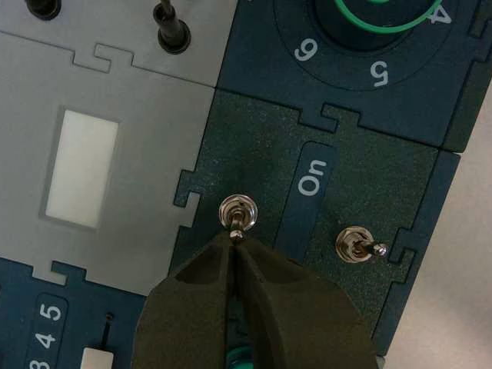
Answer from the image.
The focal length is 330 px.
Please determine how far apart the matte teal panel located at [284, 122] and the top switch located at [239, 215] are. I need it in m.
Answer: roughly 0.044m
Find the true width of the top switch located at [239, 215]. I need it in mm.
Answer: roughly 17mm
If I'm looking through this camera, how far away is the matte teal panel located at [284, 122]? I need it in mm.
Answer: roughly 141mm
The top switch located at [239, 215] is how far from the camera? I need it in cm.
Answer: roughly 14.5cm
